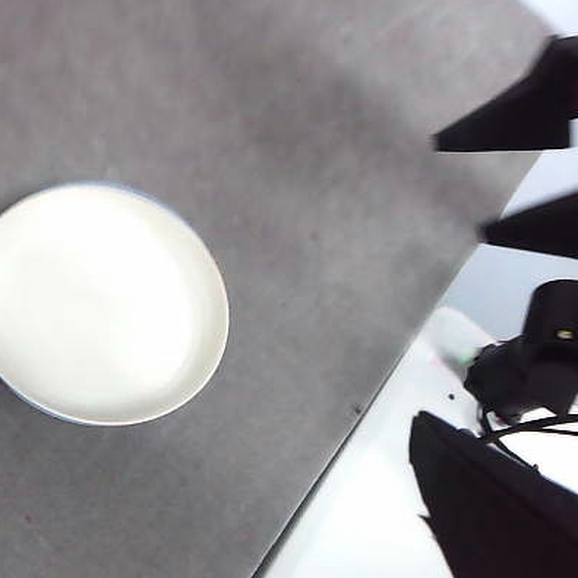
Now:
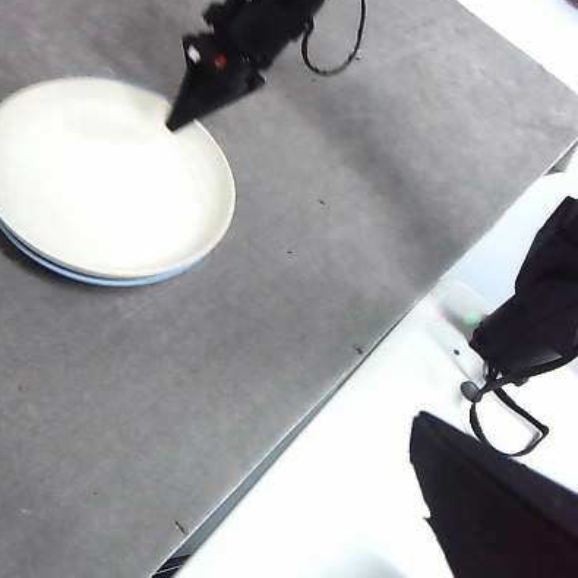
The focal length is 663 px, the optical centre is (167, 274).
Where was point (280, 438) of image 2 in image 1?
[284, 523]
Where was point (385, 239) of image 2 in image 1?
[380, 271]
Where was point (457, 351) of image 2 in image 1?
[452, 396]
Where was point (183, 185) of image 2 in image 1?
[172, 251]
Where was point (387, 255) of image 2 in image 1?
[382, 291]
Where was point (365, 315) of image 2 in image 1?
[361, 367]
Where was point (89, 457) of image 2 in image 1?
out of view
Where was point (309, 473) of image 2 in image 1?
[313, 554]
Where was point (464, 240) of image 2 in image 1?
[459, 259]
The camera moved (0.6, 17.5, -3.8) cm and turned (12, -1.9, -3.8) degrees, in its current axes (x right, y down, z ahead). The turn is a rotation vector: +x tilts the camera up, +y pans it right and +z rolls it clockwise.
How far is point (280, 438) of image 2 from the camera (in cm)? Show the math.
Same point in image 1: (284, 523)
Lens distortion: small
Corrected for the turn = (284, 523) rotated by (-12, 1.9, 3.8) degrees = (298, 709)
Disparity in y = 709 - 438 = 271 px
Pixels from centre = 709 - 274 = 435 px
Depth = (focal length × move down - pixels from centre × move ahead) / disparity = (663 × 17.5 - 435 × (-3.8)) / 271 = (11602.5 - (-1653)) / 271 = 13255.5 / 271 = 48.9 cm
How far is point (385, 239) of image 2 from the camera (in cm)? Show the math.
Same point in image 1: (380, 271)
Lens distortion: small
Corrected for the turn = (380, 271) rotated by (-12, 1.9, 3.8) degrees = (405, 428)
Disparity in y = 428 - 239 = 189 px
Pixels from centre = 428 - 274 = 154 px
Depth = (focal length × move down - pixels from centre × move ahead) / disparity = (663 × 17.5 - 154 × (-3.8)) / 189 = (11602.5 - (-585.2)) / 189 = 12187.7 / 189 = 64.5 cm
